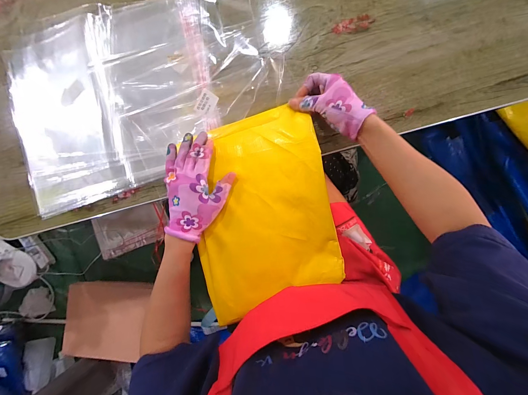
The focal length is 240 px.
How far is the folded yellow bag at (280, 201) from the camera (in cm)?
40.4
